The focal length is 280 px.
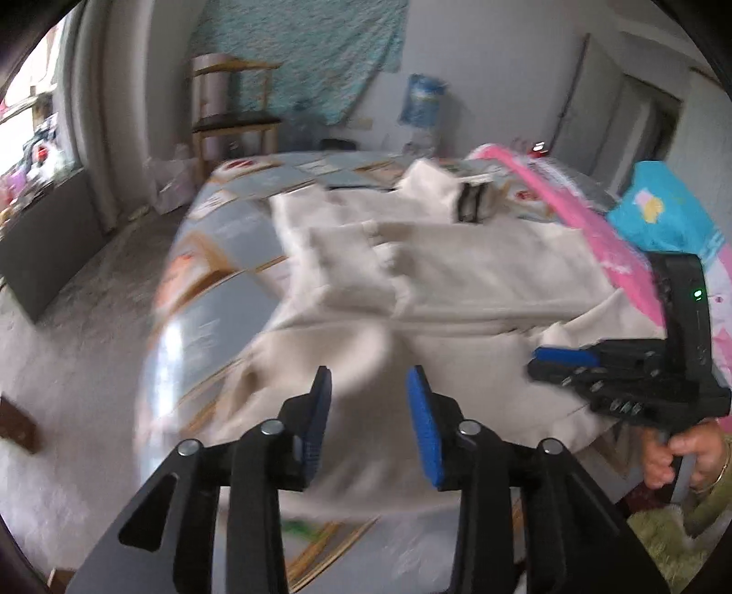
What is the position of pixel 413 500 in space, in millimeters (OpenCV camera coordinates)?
(24, 98, 117)

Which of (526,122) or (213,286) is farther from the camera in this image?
(526,122)

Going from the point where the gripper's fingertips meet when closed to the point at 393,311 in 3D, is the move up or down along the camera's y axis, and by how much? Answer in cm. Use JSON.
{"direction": "up", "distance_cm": 3.2}

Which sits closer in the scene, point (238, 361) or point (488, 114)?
point (238, 361)

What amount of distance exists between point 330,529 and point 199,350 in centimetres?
14.6

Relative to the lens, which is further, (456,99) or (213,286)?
(456,99)

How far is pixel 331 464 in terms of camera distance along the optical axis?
120mm

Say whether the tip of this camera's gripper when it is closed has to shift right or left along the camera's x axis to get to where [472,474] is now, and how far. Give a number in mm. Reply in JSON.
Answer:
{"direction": "right", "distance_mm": 27}

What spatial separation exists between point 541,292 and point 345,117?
1824mm

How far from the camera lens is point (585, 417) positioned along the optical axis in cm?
14.2

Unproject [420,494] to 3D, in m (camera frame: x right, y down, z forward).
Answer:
(0.028, 0.096, 0.119)

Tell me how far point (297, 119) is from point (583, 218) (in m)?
1.592

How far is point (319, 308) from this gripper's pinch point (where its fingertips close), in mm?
77

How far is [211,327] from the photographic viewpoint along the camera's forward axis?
19.0 centimetres

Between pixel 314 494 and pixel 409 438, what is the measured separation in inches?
2.26

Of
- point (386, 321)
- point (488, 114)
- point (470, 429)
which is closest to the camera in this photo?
point (470, 429)

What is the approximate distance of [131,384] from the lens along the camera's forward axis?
1.766 feet

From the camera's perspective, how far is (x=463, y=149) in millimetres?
1867

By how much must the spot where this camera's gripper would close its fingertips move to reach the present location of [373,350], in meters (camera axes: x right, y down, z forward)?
(0.004, -0.010, 0.032)

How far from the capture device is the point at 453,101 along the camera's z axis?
5.120 feet

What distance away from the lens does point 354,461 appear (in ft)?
0.407

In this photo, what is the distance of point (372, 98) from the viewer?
1502 millimetres

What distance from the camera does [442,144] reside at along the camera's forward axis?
1817 mm

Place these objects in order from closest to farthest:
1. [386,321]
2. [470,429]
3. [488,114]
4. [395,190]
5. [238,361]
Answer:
[470,429], [238,361], [386,321], [395,190], [488,114]

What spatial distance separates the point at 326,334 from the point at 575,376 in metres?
0.176

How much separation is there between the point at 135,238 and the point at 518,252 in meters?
1.384

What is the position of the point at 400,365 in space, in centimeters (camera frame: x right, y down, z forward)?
(2.0, 3.4, 16.2)
